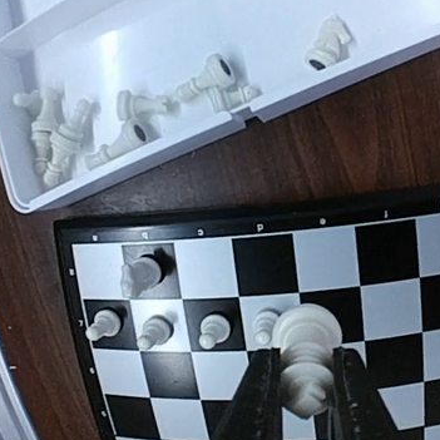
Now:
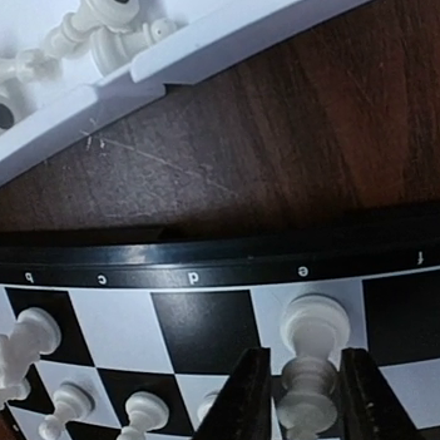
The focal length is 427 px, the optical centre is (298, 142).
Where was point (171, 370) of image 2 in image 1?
[236, 294]
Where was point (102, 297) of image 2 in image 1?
[197, 245]
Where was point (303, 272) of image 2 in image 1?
[323, 222]
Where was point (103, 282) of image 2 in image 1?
[201, 234]
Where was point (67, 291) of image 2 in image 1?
[173, 242]
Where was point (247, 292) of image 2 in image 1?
[291, 235]
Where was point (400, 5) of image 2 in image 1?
[374, 84]
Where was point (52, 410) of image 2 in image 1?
[133, 345]
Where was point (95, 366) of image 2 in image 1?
[182, 298]
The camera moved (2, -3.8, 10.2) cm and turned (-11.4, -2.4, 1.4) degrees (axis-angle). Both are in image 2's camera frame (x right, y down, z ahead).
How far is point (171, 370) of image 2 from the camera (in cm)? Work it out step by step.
In image 1: (236, 294)
Lens distortion: too large to triangulate
Depth by eye ≈ 12.2 cm
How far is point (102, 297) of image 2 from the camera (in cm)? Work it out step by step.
In image 1: (197, 245)
Lens distortion: too large to triangulate
Depth by eye ≈ 12.0 cm
